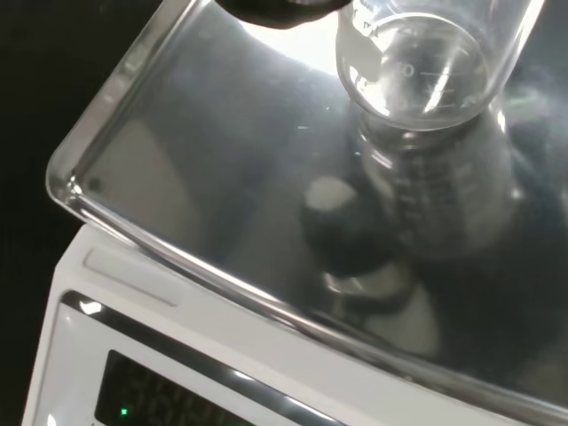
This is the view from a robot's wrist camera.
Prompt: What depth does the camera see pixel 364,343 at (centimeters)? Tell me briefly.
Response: 14.4 centimeters or so.

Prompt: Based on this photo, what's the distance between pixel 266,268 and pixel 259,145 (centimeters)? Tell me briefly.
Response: Around 4.3 centimeters.

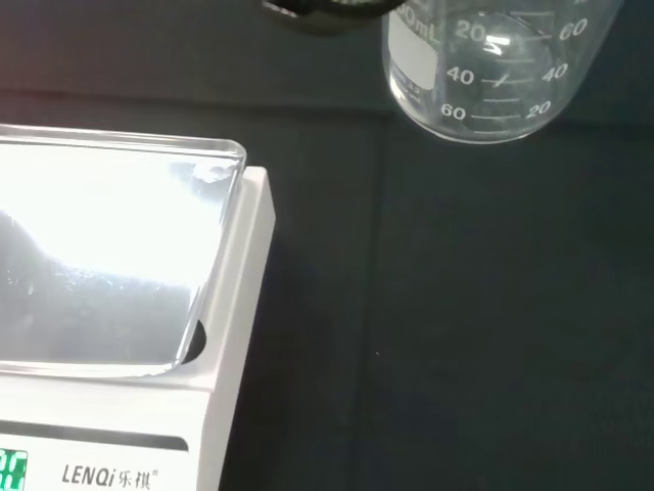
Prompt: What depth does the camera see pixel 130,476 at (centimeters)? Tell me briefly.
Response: 28.8 centimeters or so.

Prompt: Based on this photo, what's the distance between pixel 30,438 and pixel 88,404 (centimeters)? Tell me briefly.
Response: Around 3.0 centimeters.

